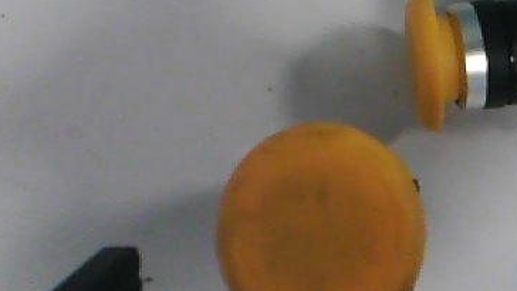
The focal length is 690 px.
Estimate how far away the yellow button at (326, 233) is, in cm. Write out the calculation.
Actual size ≈ 3.8 cm
Edges: (218, 233), (423, 233)
Apparent size = 423 - 218 = 205 px
Distance = focal length · actual size / apparent size = 690 · 3.8 / 205 = 12.8 cm
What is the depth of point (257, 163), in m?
0.13
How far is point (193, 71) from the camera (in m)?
0.21
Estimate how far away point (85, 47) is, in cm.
21.6
